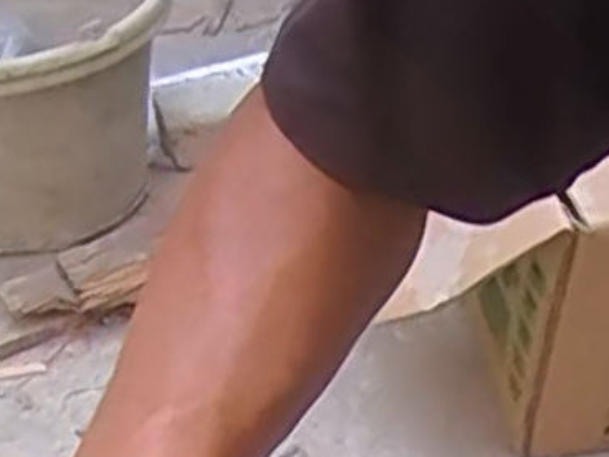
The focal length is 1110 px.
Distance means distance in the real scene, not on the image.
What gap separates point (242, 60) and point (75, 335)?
0.481m

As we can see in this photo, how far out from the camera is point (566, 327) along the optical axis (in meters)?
0.719

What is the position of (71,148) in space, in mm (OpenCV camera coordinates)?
(-211, -73, 1001)

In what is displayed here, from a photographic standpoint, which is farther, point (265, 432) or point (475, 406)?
point (475, 406)

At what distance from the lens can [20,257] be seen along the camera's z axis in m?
1.029

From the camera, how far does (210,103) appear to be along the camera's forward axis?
120.6cm

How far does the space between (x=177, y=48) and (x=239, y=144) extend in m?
1.019

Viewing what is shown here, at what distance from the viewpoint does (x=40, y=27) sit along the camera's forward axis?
109.7cm

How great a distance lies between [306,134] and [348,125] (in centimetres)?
1.6

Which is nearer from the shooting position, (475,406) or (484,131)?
(484,131)

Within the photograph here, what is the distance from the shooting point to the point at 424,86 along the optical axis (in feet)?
1.156

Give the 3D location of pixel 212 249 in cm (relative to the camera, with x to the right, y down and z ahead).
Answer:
(-3.1, 0.7, 36.7)

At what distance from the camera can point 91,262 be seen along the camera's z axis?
94.7cm

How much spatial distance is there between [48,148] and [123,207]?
0.135m

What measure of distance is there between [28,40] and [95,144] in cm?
14.8

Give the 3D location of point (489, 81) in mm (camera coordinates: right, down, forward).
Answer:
(55, -43, 345)

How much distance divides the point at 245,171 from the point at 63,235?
718mm

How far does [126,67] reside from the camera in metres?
1.004

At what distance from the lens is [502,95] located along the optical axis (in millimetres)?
346

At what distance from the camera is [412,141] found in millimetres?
365
